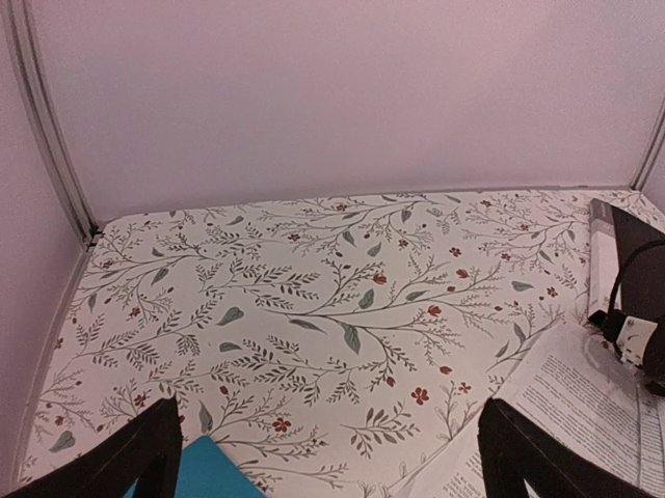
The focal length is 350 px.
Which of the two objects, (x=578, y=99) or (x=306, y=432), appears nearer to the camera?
(x=306, y=432)

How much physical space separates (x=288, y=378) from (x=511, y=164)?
1.713ft

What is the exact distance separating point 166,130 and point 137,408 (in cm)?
35.4

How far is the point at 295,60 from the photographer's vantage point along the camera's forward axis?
1.341ft

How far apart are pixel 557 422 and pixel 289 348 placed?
279mm

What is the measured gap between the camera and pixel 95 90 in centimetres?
37.4

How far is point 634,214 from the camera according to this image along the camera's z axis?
1.769 feet

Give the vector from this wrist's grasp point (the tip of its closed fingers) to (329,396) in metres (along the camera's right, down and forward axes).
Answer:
(0.000, 0.086, 0.205)

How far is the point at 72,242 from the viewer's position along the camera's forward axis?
461 mm

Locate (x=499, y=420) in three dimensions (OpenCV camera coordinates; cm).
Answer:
(4.6, 4.8, 8.1)

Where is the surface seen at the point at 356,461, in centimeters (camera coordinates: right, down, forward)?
(2.3, 17.9, 25.4)

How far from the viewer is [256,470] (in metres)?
0.244

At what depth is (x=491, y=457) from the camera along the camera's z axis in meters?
0.082

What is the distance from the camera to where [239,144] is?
1.557ft

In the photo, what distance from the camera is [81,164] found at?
43.9 cm

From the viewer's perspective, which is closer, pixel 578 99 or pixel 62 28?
pixel 62 28

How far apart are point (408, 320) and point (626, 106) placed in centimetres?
64.8

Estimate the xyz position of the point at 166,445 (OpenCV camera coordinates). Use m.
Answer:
(-0.046, 0.057, 0.082)

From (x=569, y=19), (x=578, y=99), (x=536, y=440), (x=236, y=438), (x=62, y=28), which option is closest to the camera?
(x=536, y=440)

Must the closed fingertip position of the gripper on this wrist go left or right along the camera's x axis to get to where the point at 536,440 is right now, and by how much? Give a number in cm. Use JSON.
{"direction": "right", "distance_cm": 4.9}

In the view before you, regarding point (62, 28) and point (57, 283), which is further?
point (57, 283)

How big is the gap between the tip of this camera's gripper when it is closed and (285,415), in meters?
0.218

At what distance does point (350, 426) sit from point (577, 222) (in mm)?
508

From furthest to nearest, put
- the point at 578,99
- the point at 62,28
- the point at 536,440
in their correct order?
the point at 578,99 → the point at 62,28 → the point at 536,440

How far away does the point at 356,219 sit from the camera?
495 mm

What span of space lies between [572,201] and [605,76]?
252 millimetres

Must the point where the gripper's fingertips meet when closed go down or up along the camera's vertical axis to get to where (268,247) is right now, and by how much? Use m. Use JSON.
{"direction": "up", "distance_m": 0.048}
